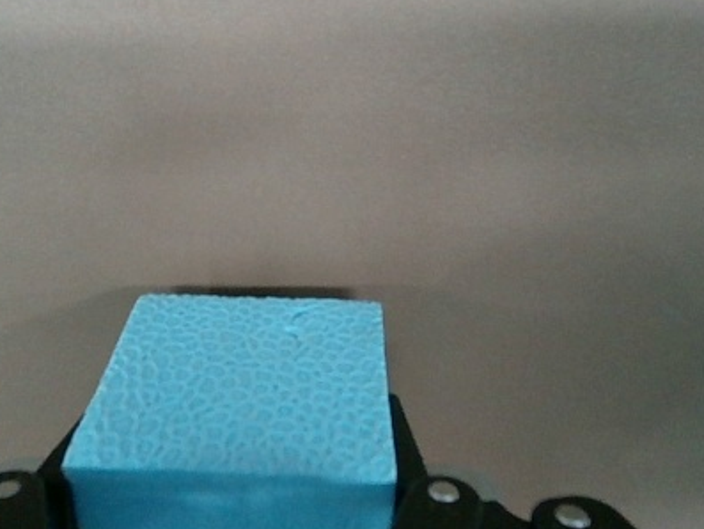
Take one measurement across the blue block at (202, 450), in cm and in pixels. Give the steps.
Physical span ≈ 5.7 cm
Edge pixels: (68, 450), (392, 450)
Span in pixels = 392 - 68 = 324 px
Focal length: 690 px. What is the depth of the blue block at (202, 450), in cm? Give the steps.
Depth = focal length × physical span / span in pixels = 690 × 5.7 / 324 = 12.1 cm
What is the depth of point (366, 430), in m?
0.125
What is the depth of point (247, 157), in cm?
16.1
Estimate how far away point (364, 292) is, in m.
0.174
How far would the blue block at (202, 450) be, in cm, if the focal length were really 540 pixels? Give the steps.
Depth = focal length × physical span / span in pixels = 540 × 5.7 / 324 = 9.5 cm
